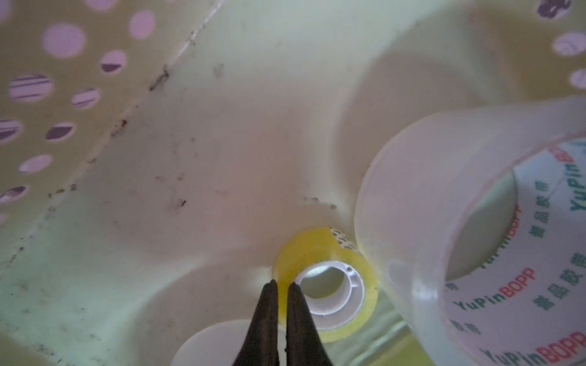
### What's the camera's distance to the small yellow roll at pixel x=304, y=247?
0.094 m

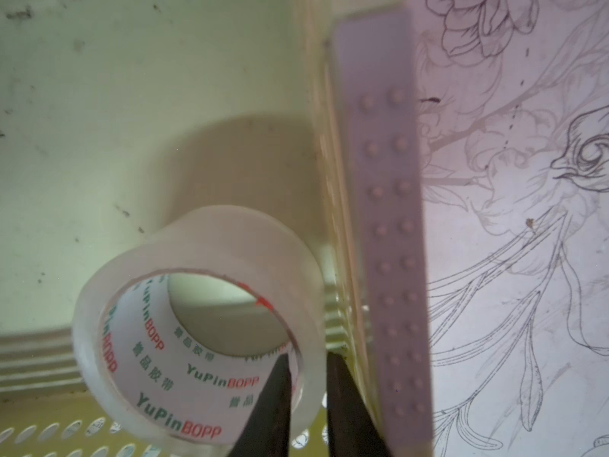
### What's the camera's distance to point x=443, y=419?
0.164 m

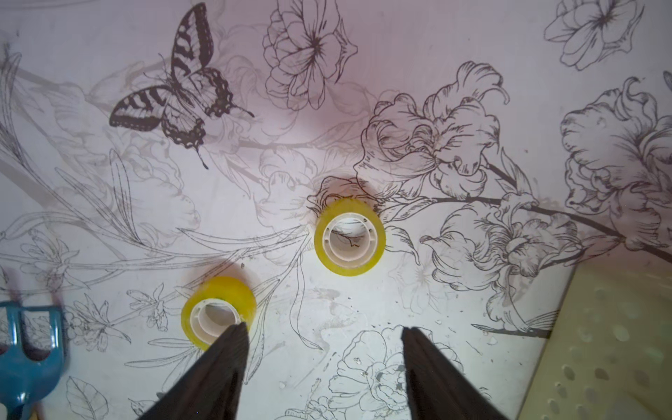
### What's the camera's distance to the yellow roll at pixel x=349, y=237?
0.168 m

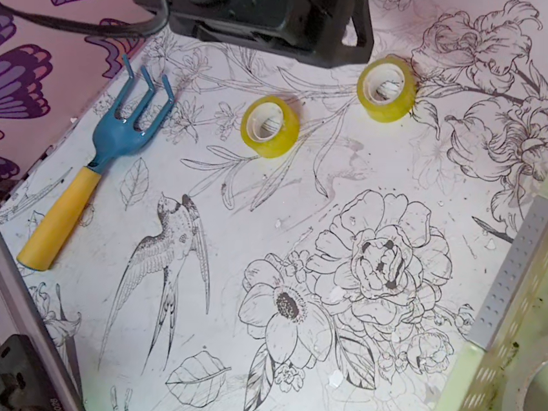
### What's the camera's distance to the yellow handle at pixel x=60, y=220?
0.488 m

